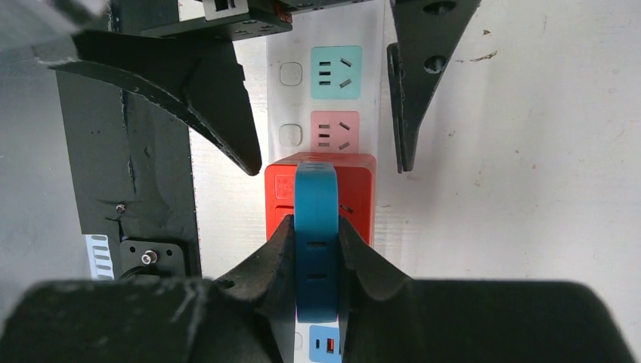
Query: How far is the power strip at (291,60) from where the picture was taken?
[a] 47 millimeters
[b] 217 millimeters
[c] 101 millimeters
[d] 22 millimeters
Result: [b] 217 millimeters
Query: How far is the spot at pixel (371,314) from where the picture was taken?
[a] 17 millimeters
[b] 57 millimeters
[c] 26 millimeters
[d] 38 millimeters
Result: [b] 57 millimeters
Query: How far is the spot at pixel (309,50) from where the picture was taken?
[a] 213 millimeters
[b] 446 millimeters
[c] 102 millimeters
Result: [a] 213 millimeters
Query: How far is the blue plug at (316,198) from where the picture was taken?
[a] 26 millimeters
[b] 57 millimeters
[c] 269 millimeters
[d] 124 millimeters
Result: [d] 124 millimeters
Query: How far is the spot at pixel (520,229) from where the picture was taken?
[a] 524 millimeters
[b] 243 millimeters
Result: [b] 243 millimeters
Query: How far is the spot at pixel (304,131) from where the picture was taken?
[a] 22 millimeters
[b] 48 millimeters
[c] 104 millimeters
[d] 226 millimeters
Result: [d] 226 millimeters
